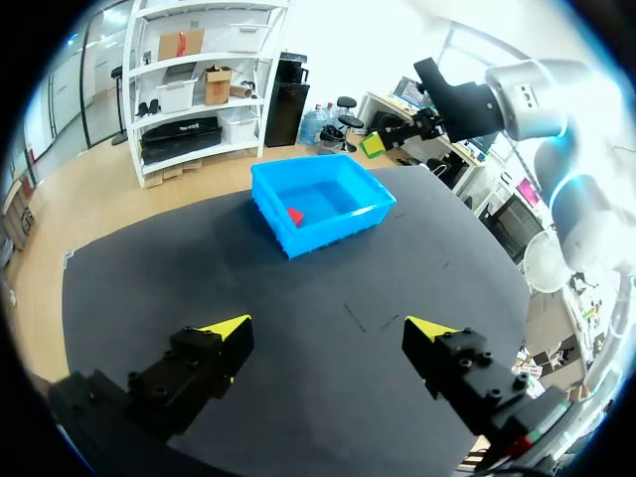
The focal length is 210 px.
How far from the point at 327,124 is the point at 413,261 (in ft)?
6.580

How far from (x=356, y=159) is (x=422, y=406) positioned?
2.303 meters

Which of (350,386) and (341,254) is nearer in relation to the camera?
(350,386)

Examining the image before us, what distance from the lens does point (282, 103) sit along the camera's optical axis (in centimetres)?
155.2

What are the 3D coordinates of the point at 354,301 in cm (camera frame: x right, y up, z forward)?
(4.0, -8.8, 30.4)

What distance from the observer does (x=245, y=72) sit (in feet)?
4.304

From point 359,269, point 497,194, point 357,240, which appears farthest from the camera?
point 497,194

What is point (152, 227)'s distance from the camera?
0.894 feet

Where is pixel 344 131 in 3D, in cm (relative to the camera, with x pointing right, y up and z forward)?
(19.6, 129.6, 218.6)

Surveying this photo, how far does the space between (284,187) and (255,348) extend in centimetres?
30.0

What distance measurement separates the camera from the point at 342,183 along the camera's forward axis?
476mm

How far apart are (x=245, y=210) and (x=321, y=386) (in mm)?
311

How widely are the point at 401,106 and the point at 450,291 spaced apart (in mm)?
2547

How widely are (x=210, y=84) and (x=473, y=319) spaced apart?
5.671 feet

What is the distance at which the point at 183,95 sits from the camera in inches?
33.96

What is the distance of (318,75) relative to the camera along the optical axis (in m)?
1.664

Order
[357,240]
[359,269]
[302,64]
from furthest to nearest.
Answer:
[302,64]
[357,240]
[359,269]

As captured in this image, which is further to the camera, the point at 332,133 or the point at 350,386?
the point at 332,133

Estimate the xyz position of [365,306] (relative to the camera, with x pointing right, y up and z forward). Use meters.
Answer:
(0.057, -0.096, 0.303)

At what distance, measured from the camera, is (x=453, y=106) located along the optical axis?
0.518 feet

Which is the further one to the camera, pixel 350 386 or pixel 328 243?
pixel 328 243

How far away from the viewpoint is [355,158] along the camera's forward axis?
220.8 centimetres

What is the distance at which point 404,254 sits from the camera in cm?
40.1
